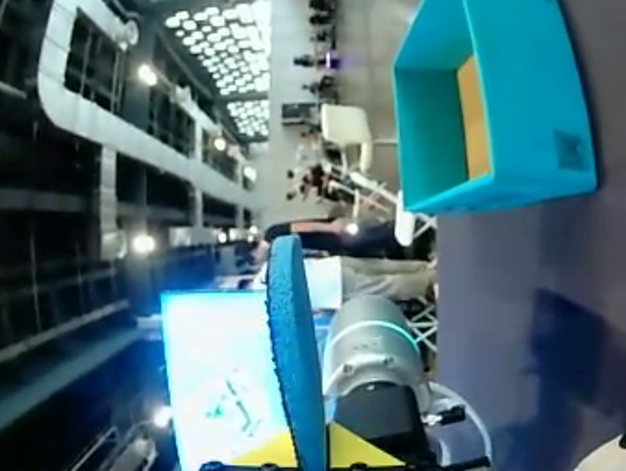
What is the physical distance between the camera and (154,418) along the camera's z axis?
5.411 metres

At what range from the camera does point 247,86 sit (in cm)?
717.9

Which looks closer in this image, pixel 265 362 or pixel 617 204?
pixel 617 204

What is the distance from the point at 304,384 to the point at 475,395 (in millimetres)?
731

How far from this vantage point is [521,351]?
1.698 ft

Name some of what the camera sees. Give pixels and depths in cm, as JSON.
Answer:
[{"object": "box", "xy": [495, 86], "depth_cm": 34.1}, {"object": "insole", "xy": [293, 327], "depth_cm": 8.8}]

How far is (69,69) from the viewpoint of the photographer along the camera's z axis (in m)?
4.386

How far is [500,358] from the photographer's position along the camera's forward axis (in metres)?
0.585

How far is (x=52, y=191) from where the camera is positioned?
14.386 feet

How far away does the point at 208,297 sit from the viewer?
5.942 ft

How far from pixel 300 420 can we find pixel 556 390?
48.3cm

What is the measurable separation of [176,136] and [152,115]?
26.49 inches

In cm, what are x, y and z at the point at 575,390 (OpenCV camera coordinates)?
(32.2, 17.9, 37.0)

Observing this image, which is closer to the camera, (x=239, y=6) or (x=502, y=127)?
(x=502, y=127)

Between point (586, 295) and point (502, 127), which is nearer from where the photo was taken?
point (502, 127)

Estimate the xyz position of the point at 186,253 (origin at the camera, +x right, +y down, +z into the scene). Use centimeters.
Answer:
(-233.1, 29.0, 691.8)

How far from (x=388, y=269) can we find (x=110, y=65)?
5.523m

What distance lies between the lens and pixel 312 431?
83 mm
